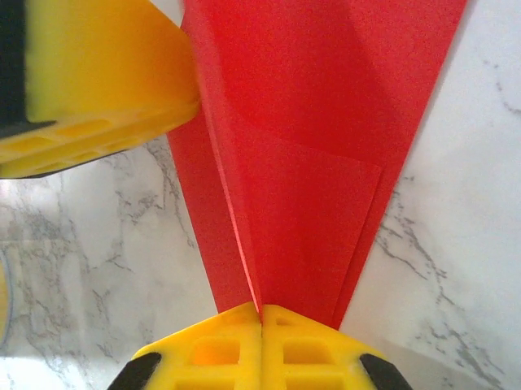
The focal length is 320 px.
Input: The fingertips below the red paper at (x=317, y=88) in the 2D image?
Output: yes
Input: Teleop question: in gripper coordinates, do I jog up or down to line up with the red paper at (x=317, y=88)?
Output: up
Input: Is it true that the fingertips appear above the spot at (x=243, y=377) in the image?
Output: yes
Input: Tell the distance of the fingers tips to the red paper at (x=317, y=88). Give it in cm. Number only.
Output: 7
